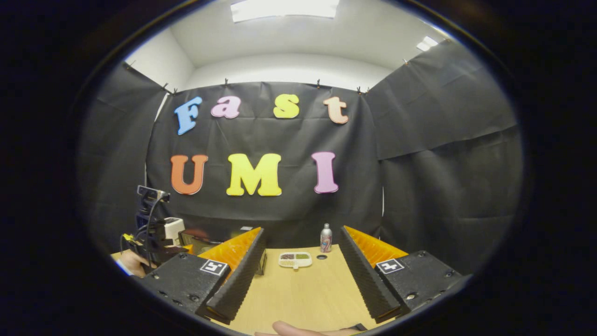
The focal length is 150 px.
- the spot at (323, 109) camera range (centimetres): 109.3
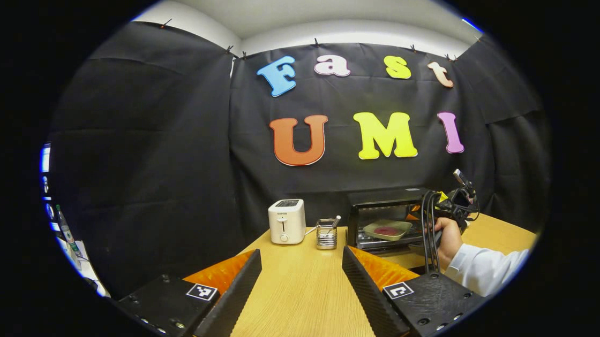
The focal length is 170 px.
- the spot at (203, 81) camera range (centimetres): 72.5
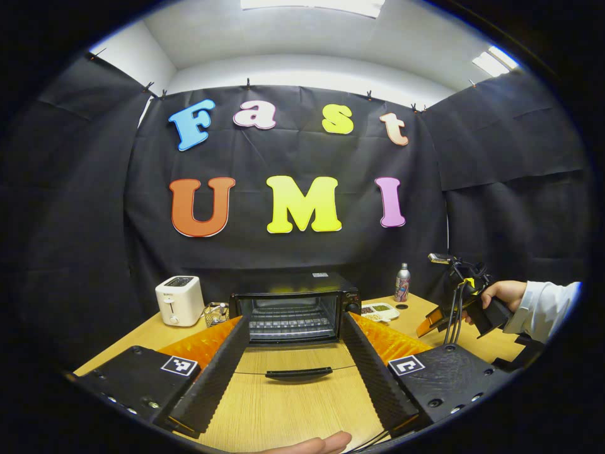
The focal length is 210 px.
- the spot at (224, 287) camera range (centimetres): 78.1
